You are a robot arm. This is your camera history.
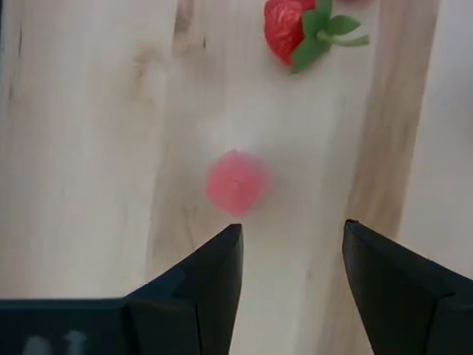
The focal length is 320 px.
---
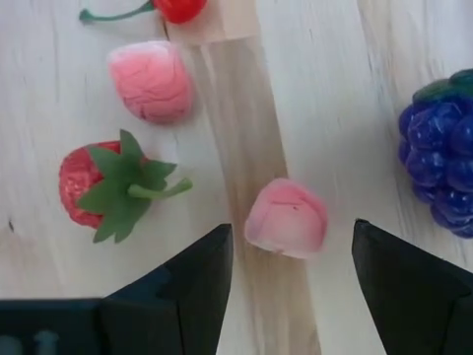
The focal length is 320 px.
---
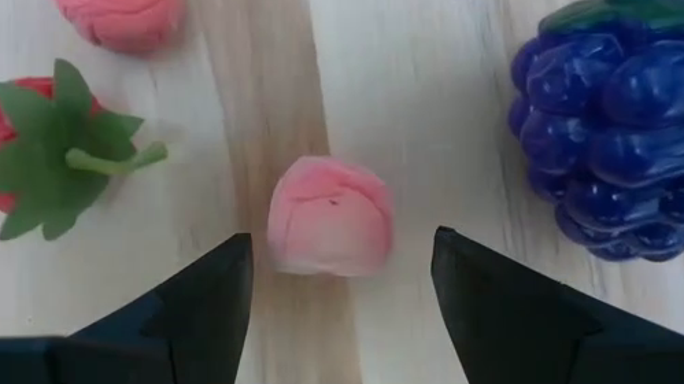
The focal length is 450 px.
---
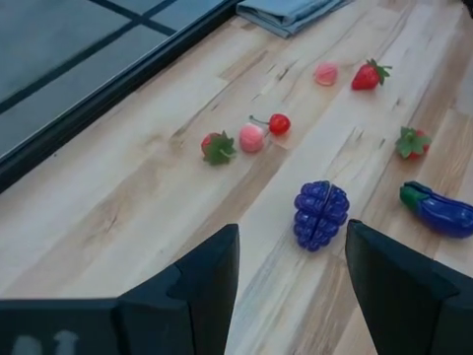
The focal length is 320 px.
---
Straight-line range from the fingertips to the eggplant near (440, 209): 0.245 m.
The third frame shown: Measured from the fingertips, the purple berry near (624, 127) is 0.063 m away.
